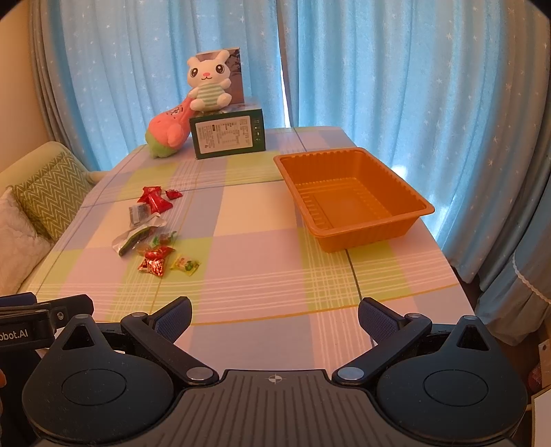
Query: Depth reading at the surface at (278, 89)?
Result: 0.811 m
Query: Is the curtains located at (379, 69) out past 2 m from the camera?
Result: no
Query: Out of the surface at (399, 251) and the surface at (478, 183), which one is the farther away?
Result: the surface at (478, 183)
Query: Work out which of the surface at (444, 112) and the surface at (314, 187) is closer to the camera.
Result: the surface at (314, 187)
Query: Which of these two is further from the camera: the surface at (413, 167), the surface at (113, 164)?
Result: the surface at (113, 164)
